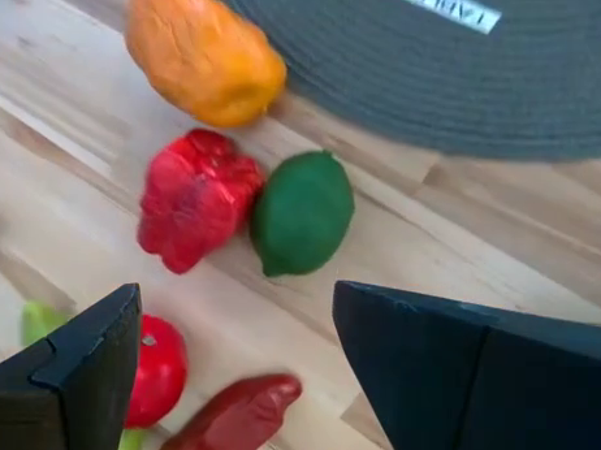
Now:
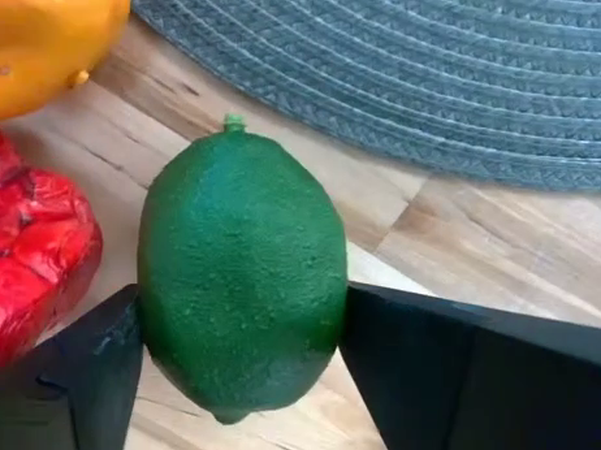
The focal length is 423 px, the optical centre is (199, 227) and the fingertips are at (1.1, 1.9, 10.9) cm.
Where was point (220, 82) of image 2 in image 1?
[326, 110]
